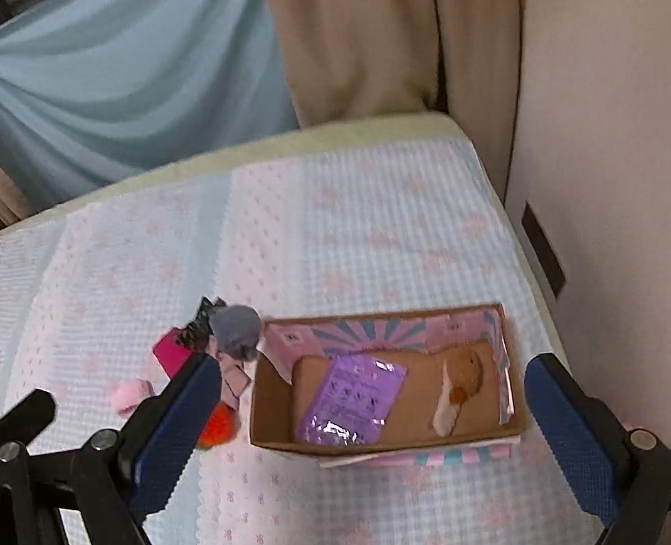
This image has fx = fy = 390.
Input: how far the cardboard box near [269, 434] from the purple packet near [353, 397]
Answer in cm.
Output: 13.3
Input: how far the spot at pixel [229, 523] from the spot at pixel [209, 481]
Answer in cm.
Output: 7.4
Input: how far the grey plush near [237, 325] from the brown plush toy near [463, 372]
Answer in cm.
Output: 33.5
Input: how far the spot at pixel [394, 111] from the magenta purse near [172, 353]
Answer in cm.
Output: 73.5
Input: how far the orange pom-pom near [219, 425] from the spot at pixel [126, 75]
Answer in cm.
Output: 103.1
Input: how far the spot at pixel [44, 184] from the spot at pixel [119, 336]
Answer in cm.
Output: 106.3
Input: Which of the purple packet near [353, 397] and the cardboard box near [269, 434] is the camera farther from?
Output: purple packet
